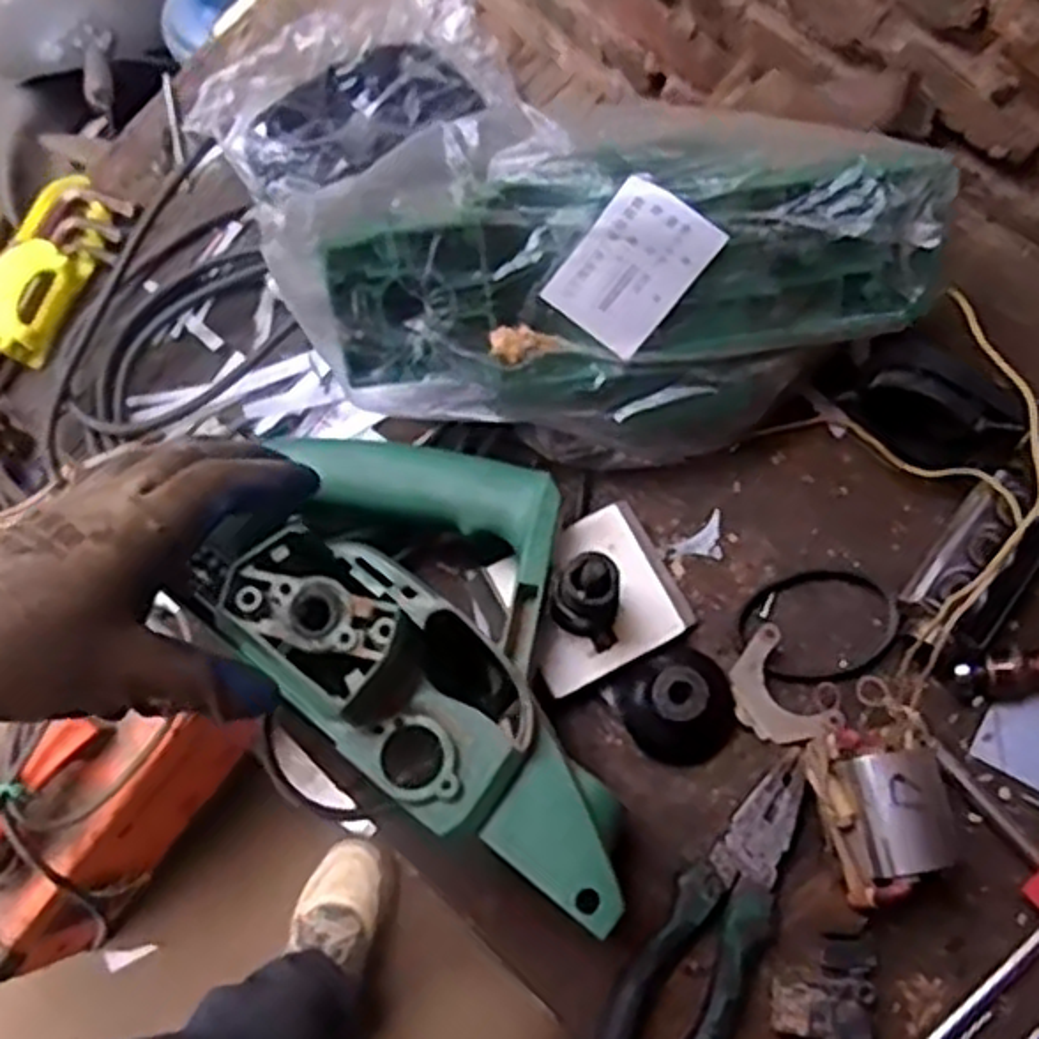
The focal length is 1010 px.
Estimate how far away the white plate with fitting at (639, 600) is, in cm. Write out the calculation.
Edge pixels: (539, 672), (683, 594)
Physical size ~ 7.8 cm
Apparent size = sqrt((683 - 539)**2 + (672 - 594)**2) = 164 px
Depth = focal length * physical size / apparent size = 1010 * 7.8 / 164 = 48.0 cm
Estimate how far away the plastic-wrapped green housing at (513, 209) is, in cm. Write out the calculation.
Edge pixels: (265, 230), (931, 306)
Physical size ~ 32.0 cm
Apparent size = sqrt((931 - 265)**2 + (306 - 230)**2) = 670 px
Depth = focal length * physical size / apparent size = 1010 * 32.0 / 670 = 48.2 cm
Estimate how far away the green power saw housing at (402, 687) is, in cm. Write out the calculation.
Edge pixels: (192, 561), (616, 829)
Physical size ~ 22.0 cm
Apparent size = sqrt((616 - 192)**2 + (829 - 561)**2) = 502 px
Depth = focal length * physical size / apparent size = 1010 * 22.0 / 502 = 44.3 cm
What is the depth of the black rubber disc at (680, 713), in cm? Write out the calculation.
Edge pixels: (646, 658), (707, 761)
Physical size ~ 5.8 cm
Apparent size = sqrt((707 - 646)**2 + (761 - 658)**2) = 120 px
Depth = focal length * physical size / apparent size = 1010 * 5.8 / 120 = 48.8 cm
